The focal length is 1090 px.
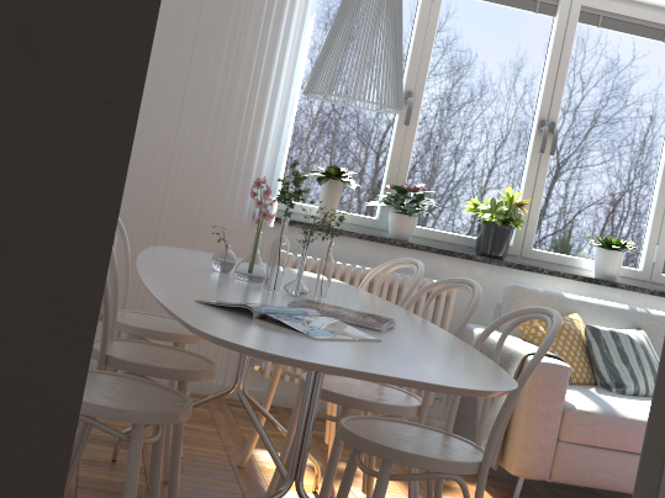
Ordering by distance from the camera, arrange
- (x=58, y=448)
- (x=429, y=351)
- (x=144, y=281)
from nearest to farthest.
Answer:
(x=58, y=448), (x=429, y=351), (x=144, y=281)

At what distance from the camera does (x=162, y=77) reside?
5.21 m

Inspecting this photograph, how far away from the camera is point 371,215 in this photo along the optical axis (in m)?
5.84

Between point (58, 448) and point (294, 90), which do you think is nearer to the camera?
point (58, 448)

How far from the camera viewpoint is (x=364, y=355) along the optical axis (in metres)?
2.45

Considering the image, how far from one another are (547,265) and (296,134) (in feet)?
5.07

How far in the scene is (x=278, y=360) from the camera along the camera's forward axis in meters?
2.22

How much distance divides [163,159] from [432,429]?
102 inches

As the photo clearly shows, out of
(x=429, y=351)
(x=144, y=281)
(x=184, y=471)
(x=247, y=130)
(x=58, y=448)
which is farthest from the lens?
(x=247, y=130)

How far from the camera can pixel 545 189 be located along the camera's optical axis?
19.8ft

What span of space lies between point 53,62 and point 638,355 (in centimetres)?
487

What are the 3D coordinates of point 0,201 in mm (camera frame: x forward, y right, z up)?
(657, -203, 29)

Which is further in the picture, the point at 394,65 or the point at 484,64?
the point at 484,64

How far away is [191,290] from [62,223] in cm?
235

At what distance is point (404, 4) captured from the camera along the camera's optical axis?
5.77 metres

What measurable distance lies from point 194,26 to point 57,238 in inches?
185

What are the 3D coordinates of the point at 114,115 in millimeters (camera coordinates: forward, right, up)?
(666, -135, 83)

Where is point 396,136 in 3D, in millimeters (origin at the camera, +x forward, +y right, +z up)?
(5784, 337, 597)

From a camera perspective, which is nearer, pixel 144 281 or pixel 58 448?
pixel 58 448

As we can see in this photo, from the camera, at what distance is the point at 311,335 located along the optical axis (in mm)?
2553

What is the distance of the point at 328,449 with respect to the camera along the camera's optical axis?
4.42 meters

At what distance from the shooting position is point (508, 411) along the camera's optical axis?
2814 mm

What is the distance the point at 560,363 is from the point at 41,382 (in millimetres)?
4153
